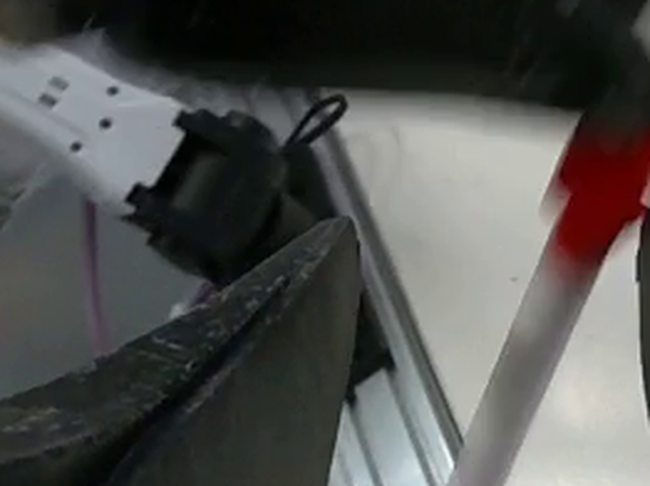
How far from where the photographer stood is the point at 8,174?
905 mm

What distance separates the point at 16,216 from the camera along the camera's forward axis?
90.0 centimetres

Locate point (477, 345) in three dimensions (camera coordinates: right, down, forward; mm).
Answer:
(88, 59, 567)

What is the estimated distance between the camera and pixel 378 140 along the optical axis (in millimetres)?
691

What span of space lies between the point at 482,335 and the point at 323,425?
448mm

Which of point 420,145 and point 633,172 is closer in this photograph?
point 633,172

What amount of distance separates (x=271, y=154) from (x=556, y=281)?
1.447 ft

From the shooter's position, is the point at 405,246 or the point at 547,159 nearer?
the point at 547,159

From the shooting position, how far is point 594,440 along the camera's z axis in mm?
499

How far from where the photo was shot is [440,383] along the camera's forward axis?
0.571 meters

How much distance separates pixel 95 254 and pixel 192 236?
279 millimetres

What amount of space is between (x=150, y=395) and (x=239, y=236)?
48.2 cm

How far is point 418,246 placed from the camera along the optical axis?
62.7 cm

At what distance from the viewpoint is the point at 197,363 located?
0.310 feet

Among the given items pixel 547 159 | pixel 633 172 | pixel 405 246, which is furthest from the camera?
pixel 405 246

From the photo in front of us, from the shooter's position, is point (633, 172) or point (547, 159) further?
point (547, 159)

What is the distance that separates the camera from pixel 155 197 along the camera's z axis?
0.544 m

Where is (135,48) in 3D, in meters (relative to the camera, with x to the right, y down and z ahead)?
(-0.028, -0.030, 0.153)

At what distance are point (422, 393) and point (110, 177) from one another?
0.207 m

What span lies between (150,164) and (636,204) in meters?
0.433

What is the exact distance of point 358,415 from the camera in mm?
591

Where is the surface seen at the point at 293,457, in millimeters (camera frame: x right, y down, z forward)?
(-3, 24, 116)

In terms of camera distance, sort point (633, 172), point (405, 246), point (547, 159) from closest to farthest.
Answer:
point (633, 172) < point (547, 159) < point (405, 246)
